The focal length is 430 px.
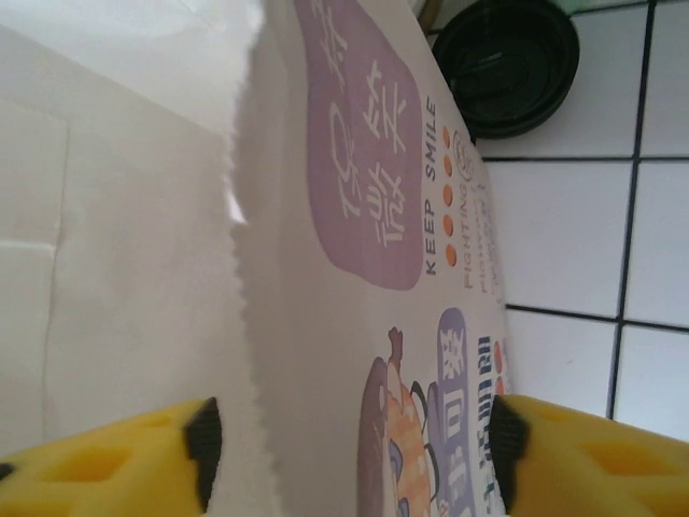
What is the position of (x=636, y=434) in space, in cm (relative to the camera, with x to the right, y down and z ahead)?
(4.8, 2.8, 6.9)

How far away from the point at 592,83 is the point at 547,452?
28.5 centimetres

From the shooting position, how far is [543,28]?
26.4cm

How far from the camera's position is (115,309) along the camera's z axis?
6.83 inches

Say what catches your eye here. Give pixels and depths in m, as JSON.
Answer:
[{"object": "black lid", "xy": [505, 65], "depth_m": 0.283}]

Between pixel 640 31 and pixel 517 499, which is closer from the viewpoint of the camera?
pixel 517 499

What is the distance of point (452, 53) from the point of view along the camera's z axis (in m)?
0.285

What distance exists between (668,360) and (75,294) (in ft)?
1.009

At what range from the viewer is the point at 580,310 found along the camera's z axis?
0.870 ft

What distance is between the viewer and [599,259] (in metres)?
0.263

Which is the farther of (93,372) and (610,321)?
(610,321)

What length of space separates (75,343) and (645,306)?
297 mm

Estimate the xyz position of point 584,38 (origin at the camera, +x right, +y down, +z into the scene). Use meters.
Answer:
(0.158, -0.148, 0.278)

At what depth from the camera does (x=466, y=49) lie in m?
0.287

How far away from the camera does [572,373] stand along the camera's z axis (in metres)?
0.264

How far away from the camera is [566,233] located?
27.2 cm

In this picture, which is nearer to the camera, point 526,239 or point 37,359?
point 37,359

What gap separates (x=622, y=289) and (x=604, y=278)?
0.038 ft
